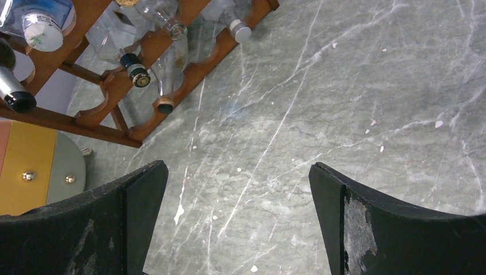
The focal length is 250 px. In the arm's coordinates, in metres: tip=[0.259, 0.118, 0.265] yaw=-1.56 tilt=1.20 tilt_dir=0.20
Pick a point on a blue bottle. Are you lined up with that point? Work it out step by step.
Blue bottle: at (32, 18)
Going straight down, the gripper lands at: (319, 192)
Gap right in the picture ≈ -0.226 m
Gap up in the picture ≈ 0.165 m
Picture right, in the arm's axes = (cos(yaw), sin(yaw)) = (cos(-1.56), sin(-1.56)) = (0.011, -1.000)
Picture up, in the arm's axes = (-sin(yaw), cos(yaw)) = (1.000, 0.011)
Move = gap right × picture right + gap up × picture up = -0.226 × (0.011, -1.000) + 0.165 × (1.000, 0.011) = (0.163, 0.228) m
Target = tip + move = (0.259, 0.118) + (0.163, 0.228) = (0.422, 0.346) m
Distance to move = √(0.163² + 0.228²) = 0.280 m
Lined up (within 0.02 m)? 0.280 ≥ 0.02, so no
